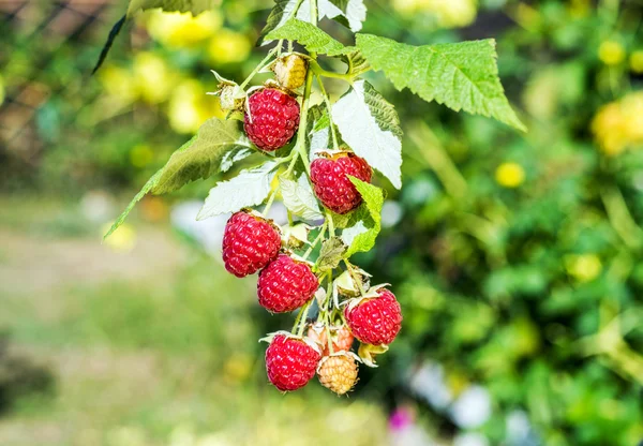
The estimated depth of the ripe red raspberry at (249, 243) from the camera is 384 mm.
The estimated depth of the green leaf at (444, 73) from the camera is 358 mm.
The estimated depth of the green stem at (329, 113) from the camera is 382 mm.
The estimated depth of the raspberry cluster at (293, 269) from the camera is 379 mm.
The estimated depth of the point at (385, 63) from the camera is 359 mm.
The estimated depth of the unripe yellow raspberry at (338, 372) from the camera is 392 mm.
